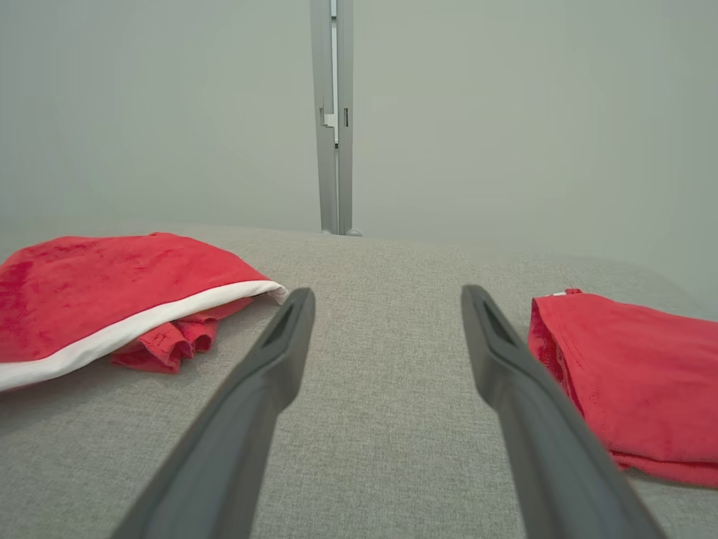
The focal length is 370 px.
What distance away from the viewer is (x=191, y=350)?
0.890 feet

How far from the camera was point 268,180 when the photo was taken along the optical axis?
0.83m

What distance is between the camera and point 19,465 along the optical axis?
224mm

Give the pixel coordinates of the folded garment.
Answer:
(674, 382)

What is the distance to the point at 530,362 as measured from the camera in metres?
0.08

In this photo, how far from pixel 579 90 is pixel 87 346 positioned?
0.81 meters

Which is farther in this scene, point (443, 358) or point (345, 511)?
point (443, 358)

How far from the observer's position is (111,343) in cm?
25.6

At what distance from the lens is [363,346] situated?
0.30m

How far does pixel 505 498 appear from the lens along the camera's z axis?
203 mm

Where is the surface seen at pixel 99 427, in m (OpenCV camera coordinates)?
(-0.169, 0.103, 0.243)

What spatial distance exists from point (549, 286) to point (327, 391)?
273 mm

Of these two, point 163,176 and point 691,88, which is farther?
point 163,176

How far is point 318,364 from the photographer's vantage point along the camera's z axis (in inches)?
11.17

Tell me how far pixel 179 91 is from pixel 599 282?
825mm

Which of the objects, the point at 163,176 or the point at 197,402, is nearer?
the point at 197,402

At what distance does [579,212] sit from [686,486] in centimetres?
66.4

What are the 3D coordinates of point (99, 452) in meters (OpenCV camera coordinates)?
(-0.161, 0.114, 0.230)
